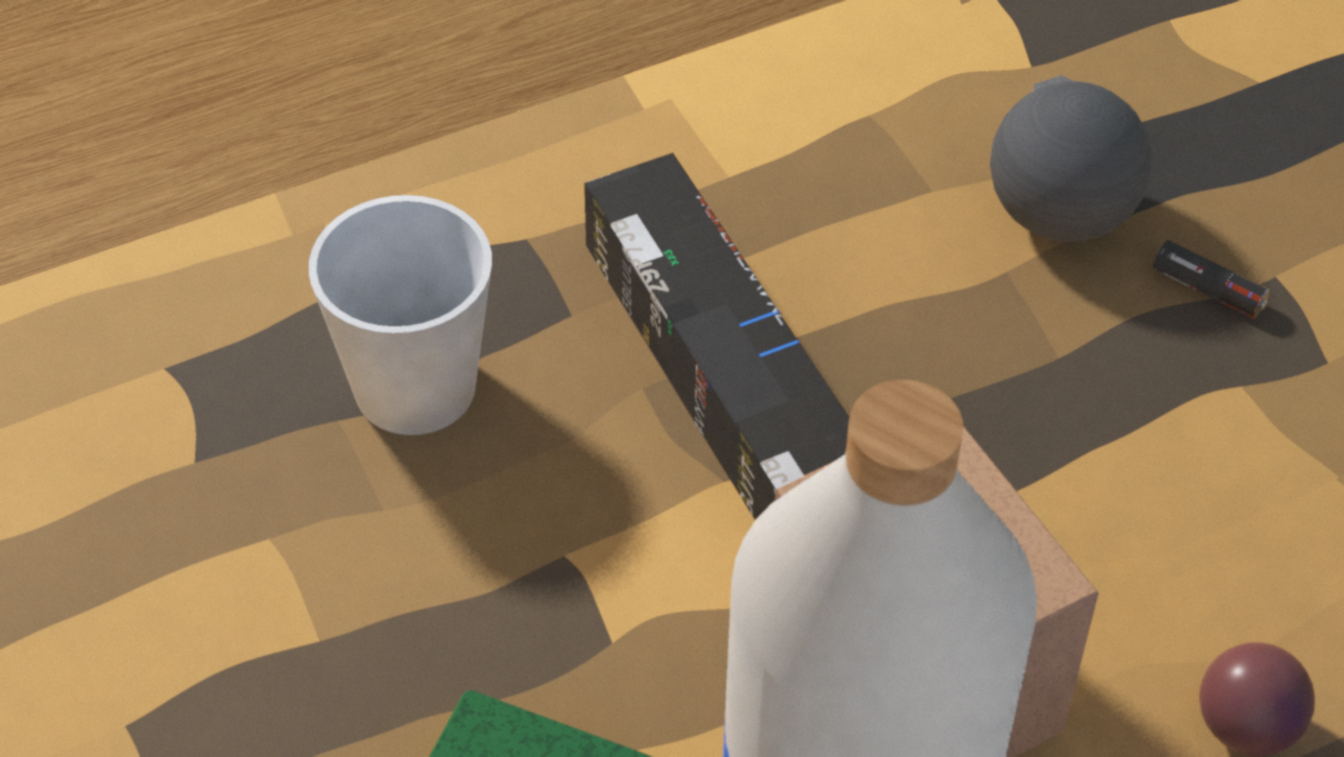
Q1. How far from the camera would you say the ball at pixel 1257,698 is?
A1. That's 36.0 inches.

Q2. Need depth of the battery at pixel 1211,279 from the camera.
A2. 42.4 inches from the camera.

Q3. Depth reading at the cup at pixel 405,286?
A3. 41.0 inches.

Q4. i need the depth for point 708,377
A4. Roughly 39.5 inches from the viewpoint.

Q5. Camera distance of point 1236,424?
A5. Point 1236,424 sits about 41.1 inches away.

